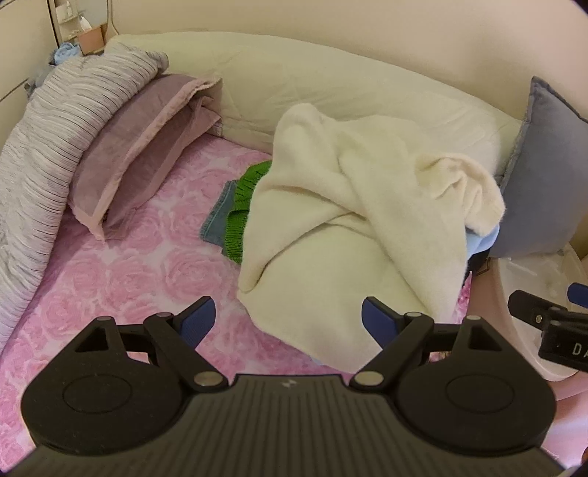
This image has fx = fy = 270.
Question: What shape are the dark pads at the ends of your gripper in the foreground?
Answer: They are broad and rounded, roughly like discs.

Question: Find out if pixel x=282, y=97 is farther than 0.9 meters from the camera
Return JSON.
Answer: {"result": false}

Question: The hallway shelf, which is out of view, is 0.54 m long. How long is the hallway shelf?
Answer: 0.54 m

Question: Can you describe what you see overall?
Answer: I'm looking down at a bed covered in pink rose-patterned fabric, with a rumpled cream blanket lying on it. There are pillows or cushions on the left and a grey one on the right, and a long pale cushion runs along the wall behind. My dark gripper fingers are at the bottom of the view.

Question: How far is it from pixel x=204, y=164 over to the pink bed @ x=121, y=264, in m? Return JSON.
Answer: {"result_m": 0.313}

